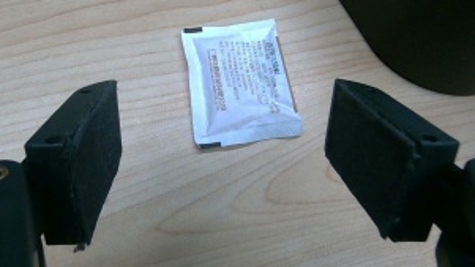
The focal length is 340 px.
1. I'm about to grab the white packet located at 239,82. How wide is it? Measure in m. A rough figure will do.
0.05
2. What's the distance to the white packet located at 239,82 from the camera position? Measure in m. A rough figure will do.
0.17
